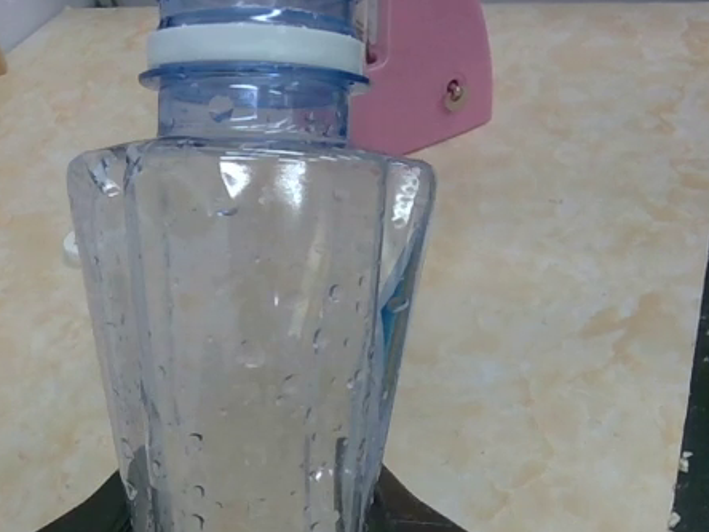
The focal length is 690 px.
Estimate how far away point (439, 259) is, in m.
0.41
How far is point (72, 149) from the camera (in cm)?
59.5
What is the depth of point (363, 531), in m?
0.11
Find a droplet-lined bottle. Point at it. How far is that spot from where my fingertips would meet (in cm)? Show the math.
Where the fingertips would meet: pixel (252, 457), depth ≈ 14.9 cm
Droplet-lined bottle: pixel (253, 224), depth ≈ 8.1 cm
Forward = object depth - fingertip depth = 8.1 - 14.9 = -6.8 cm
Right of the fingertips ≈ 0.0 cm
Down from the fingertips ≈ -3.6 cm
Distance = √(forward² + right² + down²) = √((-6.8)² + 0.0² + (-3.6)²) = 7.7 cm
